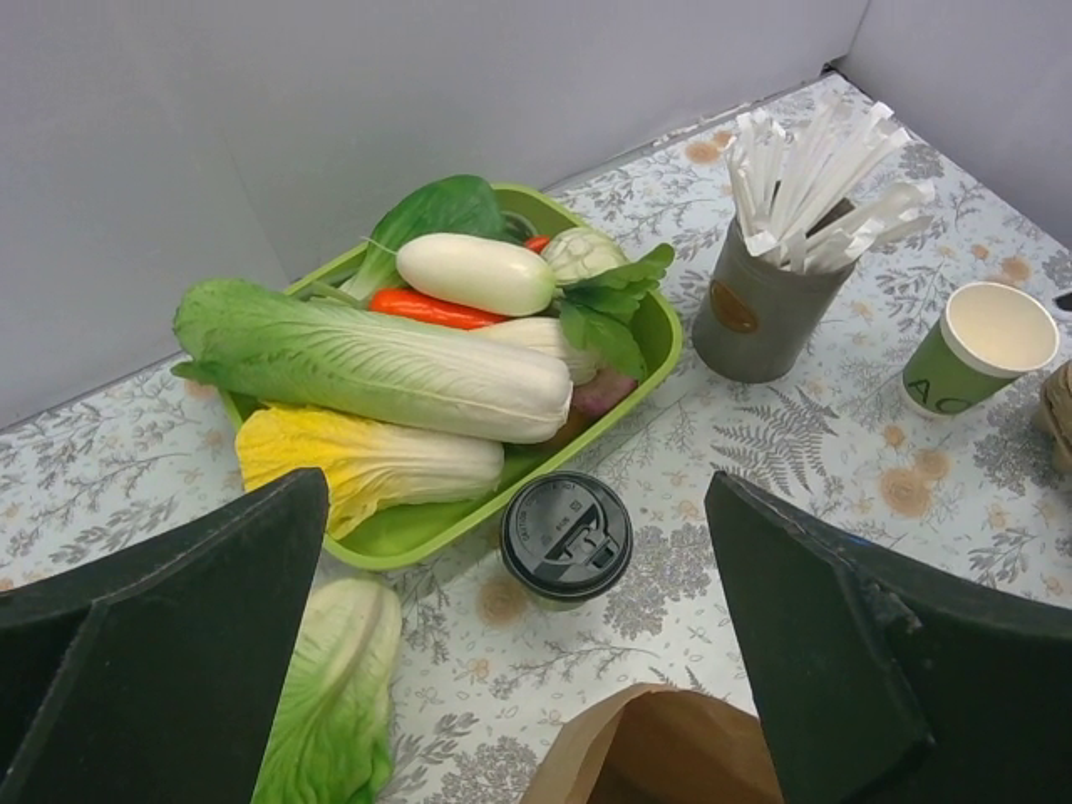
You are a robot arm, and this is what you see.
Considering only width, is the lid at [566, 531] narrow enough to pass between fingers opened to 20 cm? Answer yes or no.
Yes.

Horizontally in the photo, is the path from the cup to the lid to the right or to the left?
Left.

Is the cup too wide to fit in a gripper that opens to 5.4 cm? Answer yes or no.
Yes.

